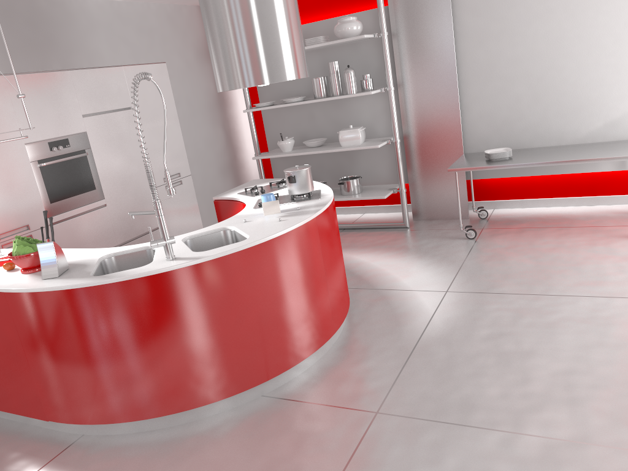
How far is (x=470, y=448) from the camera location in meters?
2.37

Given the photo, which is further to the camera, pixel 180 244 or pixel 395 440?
pixel 180 244

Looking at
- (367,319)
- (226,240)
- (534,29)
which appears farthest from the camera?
(534,29)

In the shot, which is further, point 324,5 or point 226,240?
point 324,5

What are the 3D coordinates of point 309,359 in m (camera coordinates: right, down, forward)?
(-0.03, 0.74, 3.26)

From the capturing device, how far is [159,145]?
543cm

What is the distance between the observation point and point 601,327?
3156 mm

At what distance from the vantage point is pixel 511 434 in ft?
7.92

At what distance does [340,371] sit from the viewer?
3159mm

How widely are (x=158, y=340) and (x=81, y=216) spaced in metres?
2.33

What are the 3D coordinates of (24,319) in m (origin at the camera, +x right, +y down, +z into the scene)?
(-1.47, 0.43, 2.77)

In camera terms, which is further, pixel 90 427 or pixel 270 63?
pixel 270 63

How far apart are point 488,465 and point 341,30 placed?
418 cm

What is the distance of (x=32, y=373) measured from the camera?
2.89 m

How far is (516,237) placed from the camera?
4.86m

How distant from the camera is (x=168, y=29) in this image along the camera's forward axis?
18.3 feet

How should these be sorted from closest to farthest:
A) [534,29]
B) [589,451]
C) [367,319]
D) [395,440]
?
[589,451] < [395,440] < [367,319] < [534,29]

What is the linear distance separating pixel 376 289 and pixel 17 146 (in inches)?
116

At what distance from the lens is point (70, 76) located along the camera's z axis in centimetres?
453

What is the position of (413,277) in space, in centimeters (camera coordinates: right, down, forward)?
(79, 34, 435)

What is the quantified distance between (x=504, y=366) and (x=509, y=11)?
345 cm

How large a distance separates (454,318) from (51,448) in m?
2.48

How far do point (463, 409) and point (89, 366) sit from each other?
1.87 meters
